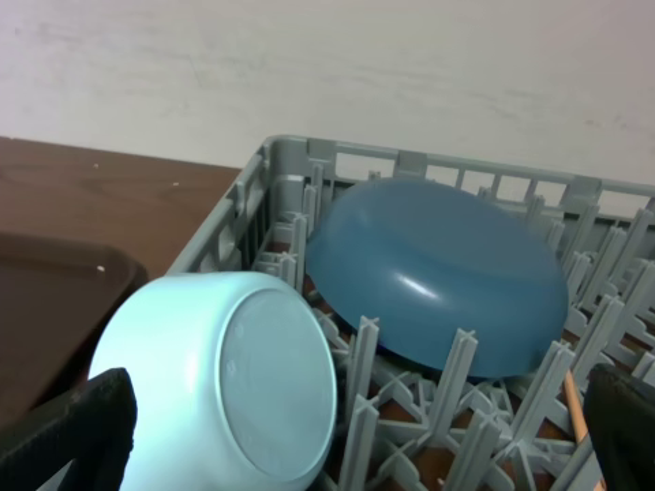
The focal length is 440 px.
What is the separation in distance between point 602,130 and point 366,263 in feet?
1.511

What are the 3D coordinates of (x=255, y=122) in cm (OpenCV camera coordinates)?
(-9.3, -16.3, 59.0)

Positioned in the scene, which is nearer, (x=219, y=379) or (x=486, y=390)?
(x=219, y=379)

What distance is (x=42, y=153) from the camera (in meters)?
0.603

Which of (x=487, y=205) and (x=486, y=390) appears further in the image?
(x=487, y=205)

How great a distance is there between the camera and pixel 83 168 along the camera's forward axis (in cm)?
57.5

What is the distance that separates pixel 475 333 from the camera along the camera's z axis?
0.233m

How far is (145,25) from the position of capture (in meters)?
0.546

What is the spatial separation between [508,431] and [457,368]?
0.071 metres

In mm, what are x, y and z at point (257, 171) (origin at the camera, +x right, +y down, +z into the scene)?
(-60, -64, 389)

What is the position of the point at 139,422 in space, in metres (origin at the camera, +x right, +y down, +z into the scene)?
(-0.065, 0.061, 0.158)

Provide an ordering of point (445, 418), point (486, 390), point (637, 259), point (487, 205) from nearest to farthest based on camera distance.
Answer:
1. point (445, 418)
2. point (486, 390)
3. point (487, 205)
4. point (637, 259)

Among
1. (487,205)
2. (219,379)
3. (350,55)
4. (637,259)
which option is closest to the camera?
(219,379)

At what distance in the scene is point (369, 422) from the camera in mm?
189

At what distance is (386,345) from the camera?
0.262 meters

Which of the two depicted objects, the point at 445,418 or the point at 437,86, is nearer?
the point at 445,418

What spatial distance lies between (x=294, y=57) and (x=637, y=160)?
472 millimetres

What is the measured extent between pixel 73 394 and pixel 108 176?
0.544 meters

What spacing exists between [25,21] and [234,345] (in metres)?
0.595

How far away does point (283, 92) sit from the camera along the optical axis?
567 millimetres

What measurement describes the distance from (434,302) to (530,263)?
84 millimetres

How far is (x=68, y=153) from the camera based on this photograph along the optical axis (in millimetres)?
612

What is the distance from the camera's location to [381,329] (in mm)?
262
